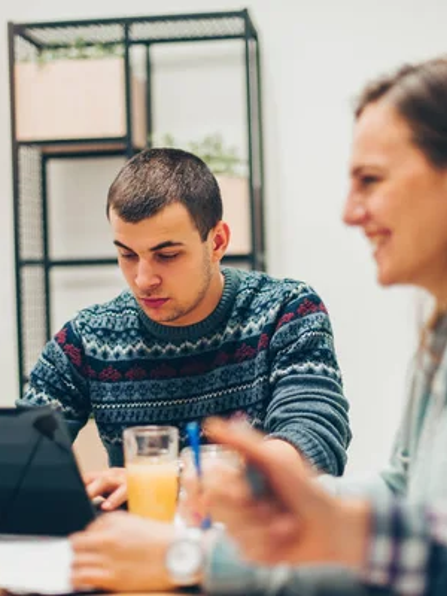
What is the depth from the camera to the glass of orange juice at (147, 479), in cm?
125.1
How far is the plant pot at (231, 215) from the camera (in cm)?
276.8
